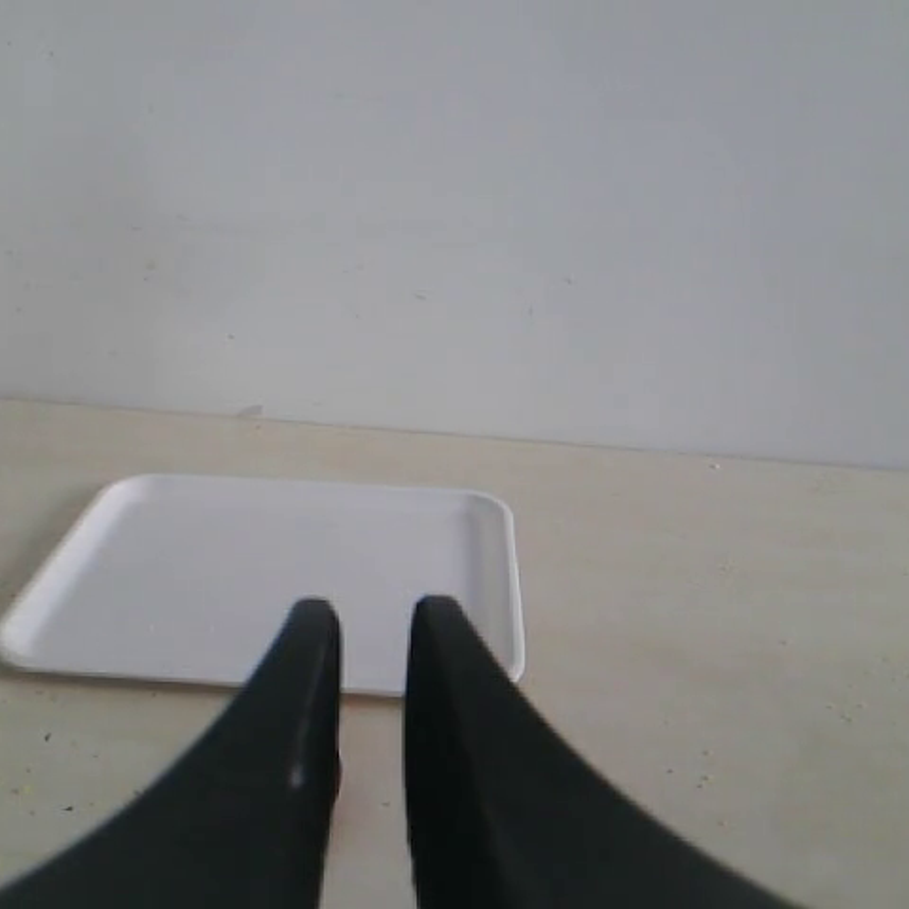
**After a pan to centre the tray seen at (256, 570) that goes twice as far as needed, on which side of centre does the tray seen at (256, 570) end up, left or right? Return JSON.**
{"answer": "right"}

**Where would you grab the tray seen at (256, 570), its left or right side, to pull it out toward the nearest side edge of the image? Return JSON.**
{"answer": "left"}

